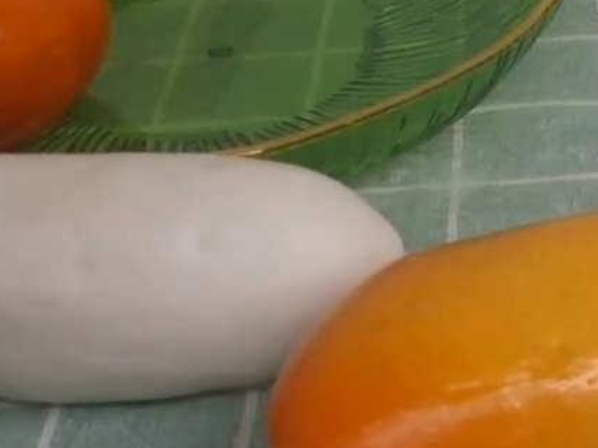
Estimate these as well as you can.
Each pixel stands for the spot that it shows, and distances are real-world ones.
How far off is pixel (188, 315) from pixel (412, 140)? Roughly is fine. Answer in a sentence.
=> The vector from pixel (412, 140) to pixel (188, 315) has a length of 11 cm.
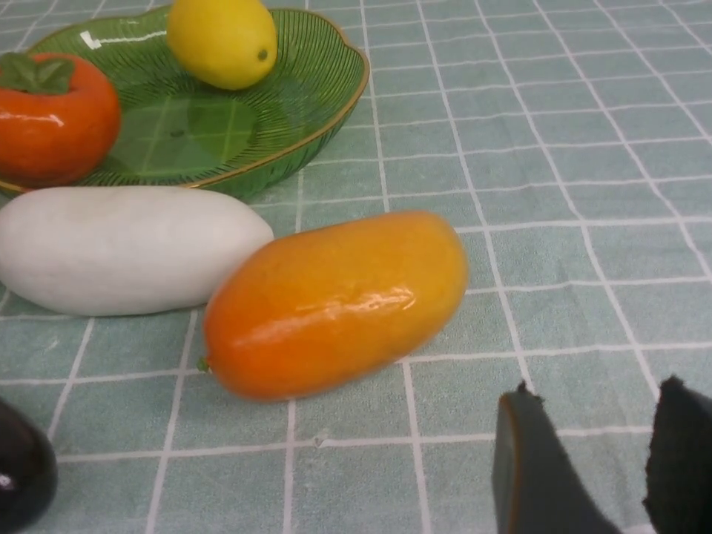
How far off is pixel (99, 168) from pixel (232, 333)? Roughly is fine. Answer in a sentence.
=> The vector from pixel (232, 333) to pixel (99, 168) has a length of 22 cm.
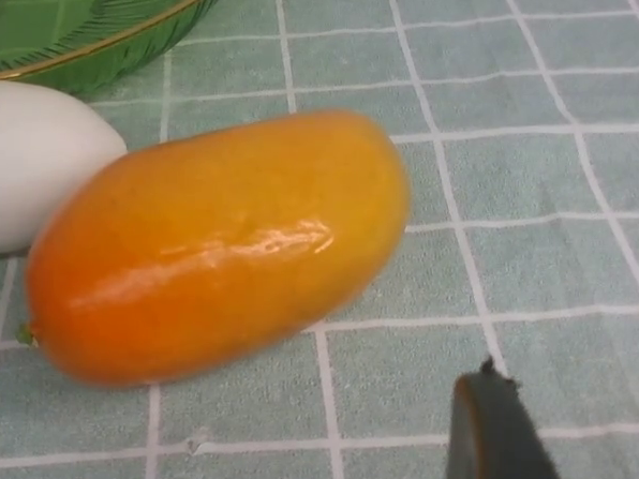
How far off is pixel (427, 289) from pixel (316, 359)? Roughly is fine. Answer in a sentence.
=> The vector from pixel (316, 359) to pixel (427, 289) has a length of 4 cm.
